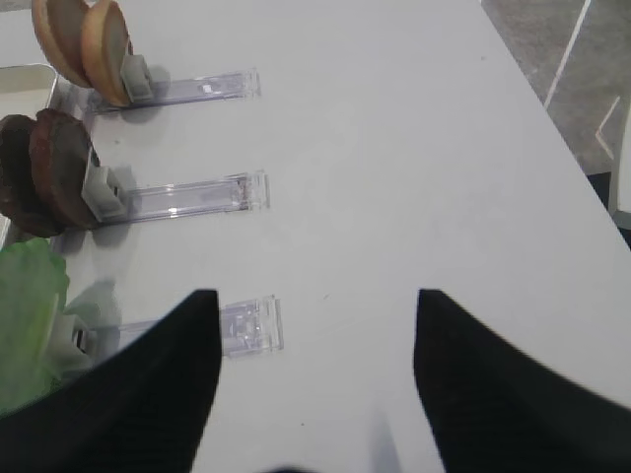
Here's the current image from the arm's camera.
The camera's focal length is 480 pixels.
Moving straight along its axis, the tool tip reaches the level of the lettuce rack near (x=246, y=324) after 188 mm.
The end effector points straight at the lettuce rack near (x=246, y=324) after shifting 49 mm to the left and 127 mm down.
